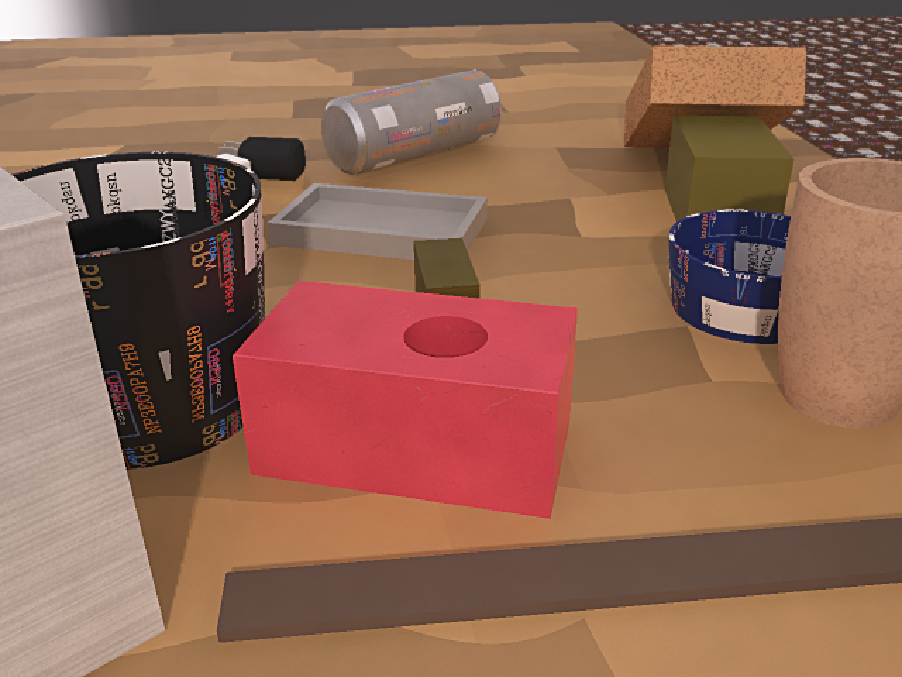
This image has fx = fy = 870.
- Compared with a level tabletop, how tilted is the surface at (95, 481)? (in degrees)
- 90 deg
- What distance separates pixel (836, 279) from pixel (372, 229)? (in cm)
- 26 cm
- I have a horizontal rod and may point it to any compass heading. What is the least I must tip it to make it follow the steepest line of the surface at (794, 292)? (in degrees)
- 86 deg
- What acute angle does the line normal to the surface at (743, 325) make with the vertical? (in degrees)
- 79 deg
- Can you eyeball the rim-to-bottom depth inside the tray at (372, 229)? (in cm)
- 1 cm
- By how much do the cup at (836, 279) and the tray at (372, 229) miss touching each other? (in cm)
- 18 cm
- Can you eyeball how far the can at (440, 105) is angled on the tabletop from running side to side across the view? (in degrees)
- 41 deg
